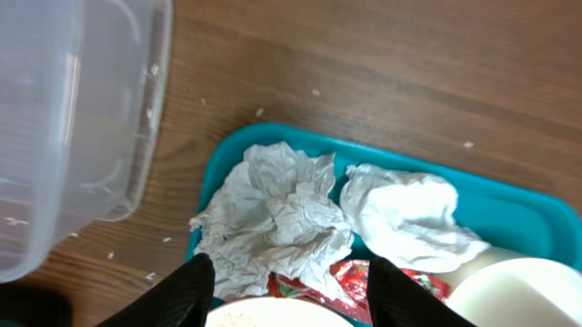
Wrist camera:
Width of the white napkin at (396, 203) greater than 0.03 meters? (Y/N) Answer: Y.
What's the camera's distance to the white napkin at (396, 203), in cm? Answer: 20.0
